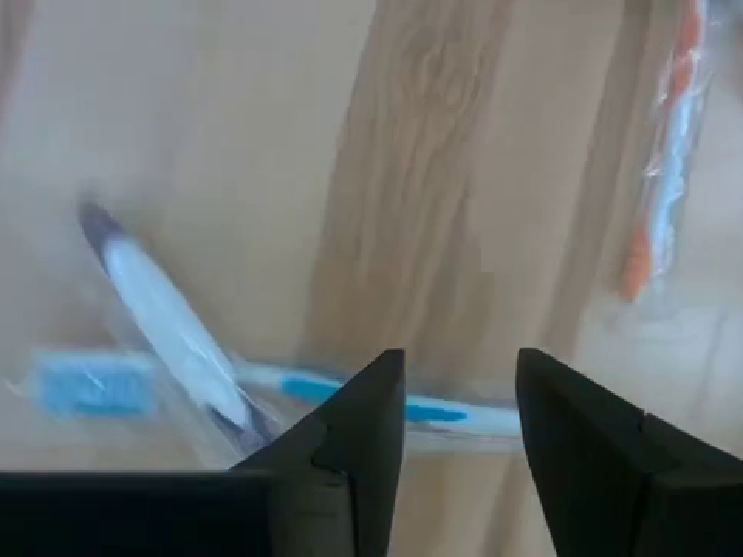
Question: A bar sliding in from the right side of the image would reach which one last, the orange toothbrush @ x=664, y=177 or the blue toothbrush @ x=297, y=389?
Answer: The blue toothbrush

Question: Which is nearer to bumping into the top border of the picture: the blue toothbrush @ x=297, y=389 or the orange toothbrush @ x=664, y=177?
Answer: The orange toothbrush

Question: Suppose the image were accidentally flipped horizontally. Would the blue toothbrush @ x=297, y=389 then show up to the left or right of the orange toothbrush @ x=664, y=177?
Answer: Right

